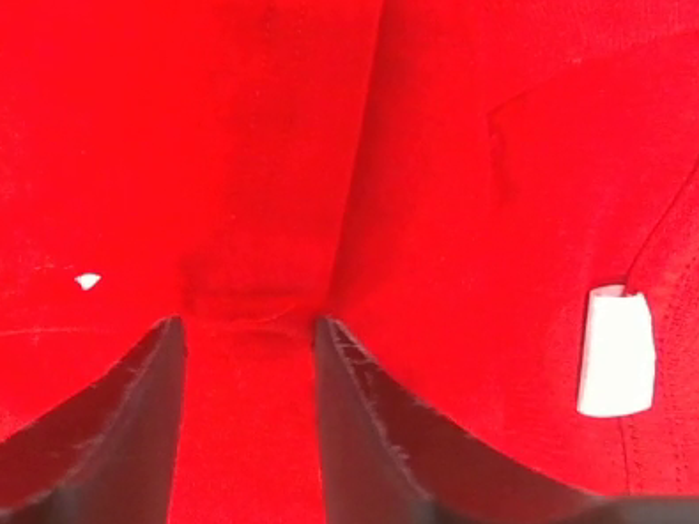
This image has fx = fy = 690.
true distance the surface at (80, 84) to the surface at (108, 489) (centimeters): 9.2
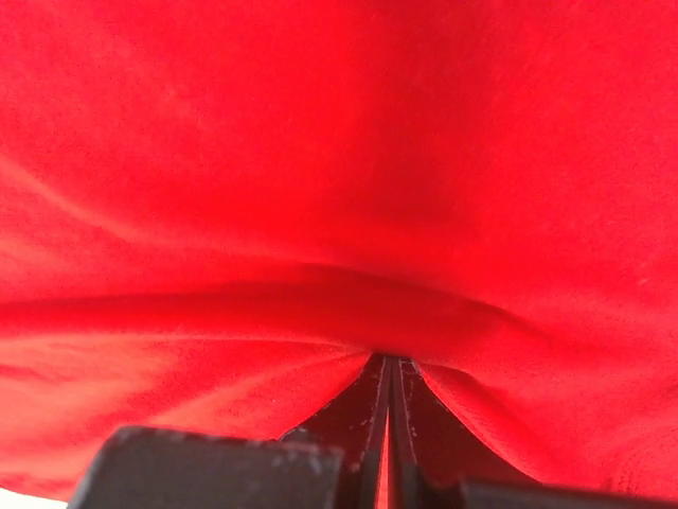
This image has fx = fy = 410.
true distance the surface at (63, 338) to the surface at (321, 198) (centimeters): 12.2
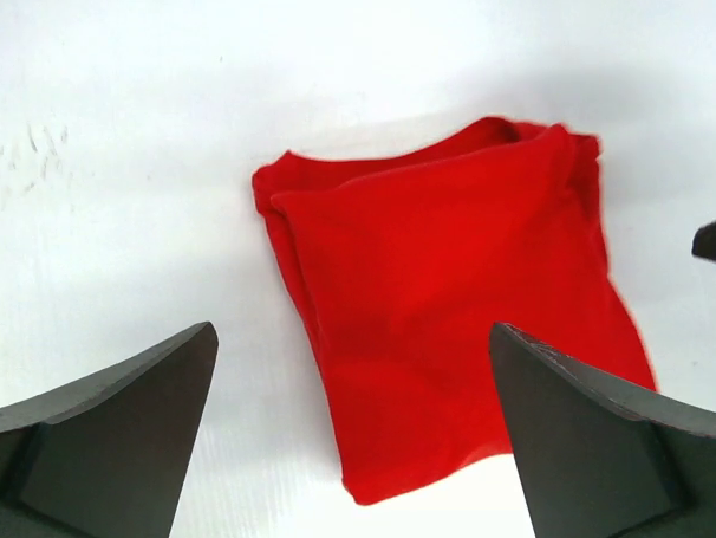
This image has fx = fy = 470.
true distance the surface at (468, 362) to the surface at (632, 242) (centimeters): 15.0
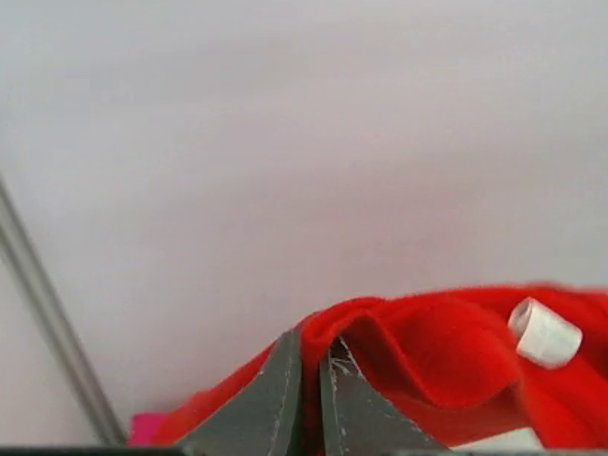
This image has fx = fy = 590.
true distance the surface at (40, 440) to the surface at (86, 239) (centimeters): 25.5
